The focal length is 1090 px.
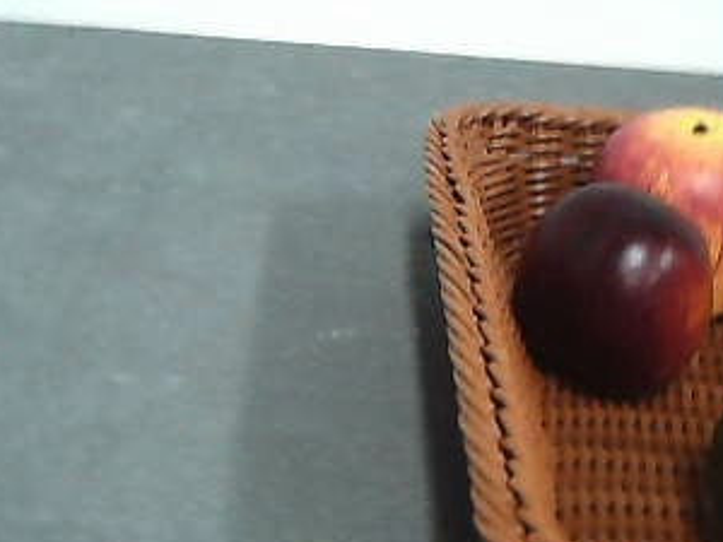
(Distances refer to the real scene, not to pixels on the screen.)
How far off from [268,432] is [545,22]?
0.445 m

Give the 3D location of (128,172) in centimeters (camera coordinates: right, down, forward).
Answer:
(-10.7, -4.5, 50.9)

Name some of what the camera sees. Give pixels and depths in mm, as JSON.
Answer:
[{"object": "dark maroon fruit", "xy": [615, 287], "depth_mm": 333}, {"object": "red-and-yellow apple", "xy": [695, 186], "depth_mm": 368}, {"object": "brown wicker basket", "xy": [526, 487], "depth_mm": 227}]

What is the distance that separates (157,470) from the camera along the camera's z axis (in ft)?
1.050

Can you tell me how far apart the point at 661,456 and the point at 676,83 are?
0.423 metres

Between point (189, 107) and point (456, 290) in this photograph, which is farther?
point (189, 107)

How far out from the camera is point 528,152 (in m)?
0.447

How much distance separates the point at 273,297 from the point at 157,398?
0.263 feet

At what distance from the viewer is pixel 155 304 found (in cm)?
40.5

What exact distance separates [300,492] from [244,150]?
0.865 ft

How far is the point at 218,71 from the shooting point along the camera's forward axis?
650mm

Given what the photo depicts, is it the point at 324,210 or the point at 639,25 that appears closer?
the point at 324,210

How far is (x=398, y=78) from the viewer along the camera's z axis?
26.29 inches

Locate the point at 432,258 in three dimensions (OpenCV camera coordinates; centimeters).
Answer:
(3.0, -0.5, 45.7)

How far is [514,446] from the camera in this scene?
0.241m

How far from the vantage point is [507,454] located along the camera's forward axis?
24.2 centimetres

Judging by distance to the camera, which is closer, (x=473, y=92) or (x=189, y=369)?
(x=189, y=369)

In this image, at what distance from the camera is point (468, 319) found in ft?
0.966
